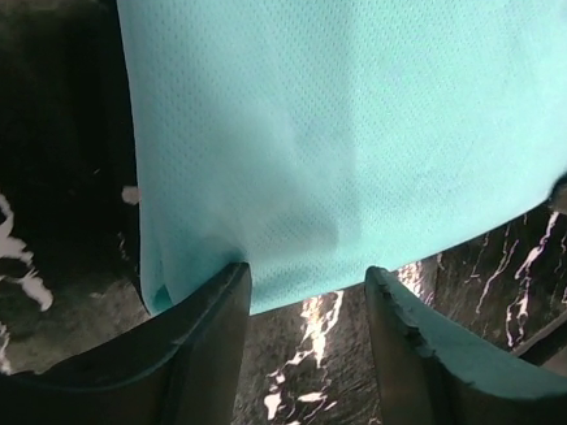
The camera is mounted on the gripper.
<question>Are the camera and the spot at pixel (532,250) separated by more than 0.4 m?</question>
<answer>no</answer>
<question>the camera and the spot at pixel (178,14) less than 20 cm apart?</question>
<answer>yes</answer>
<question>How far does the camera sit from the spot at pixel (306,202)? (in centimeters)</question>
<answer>15.5 cm.</answer>
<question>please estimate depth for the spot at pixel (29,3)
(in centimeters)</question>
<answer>Somewhere near 9.8 cm.</answer>
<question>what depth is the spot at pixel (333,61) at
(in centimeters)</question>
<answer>I'd say 14.0 cm.</answer>
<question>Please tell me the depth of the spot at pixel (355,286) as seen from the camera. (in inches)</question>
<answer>I'd say 7.6 in.</answer>
